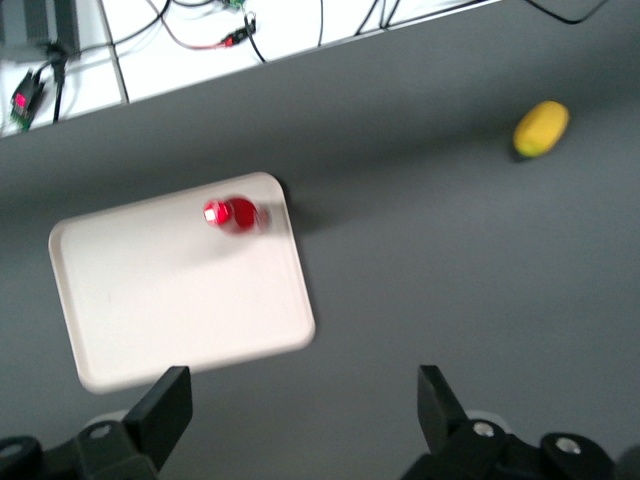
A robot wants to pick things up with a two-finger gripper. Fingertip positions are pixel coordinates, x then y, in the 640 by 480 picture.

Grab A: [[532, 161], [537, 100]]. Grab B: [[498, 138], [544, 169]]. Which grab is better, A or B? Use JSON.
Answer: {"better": "A", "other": "slips"}

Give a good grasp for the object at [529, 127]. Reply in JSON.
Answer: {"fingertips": [[515, 115], [557, 144]]}

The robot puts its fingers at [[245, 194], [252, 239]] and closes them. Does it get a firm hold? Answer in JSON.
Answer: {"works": false, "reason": "slips"}

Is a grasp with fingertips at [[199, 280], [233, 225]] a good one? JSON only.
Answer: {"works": false, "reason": "finger_hits_object"}

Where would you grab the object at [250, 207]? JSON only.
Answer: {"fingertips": [[226, 193], [229, 236]]}

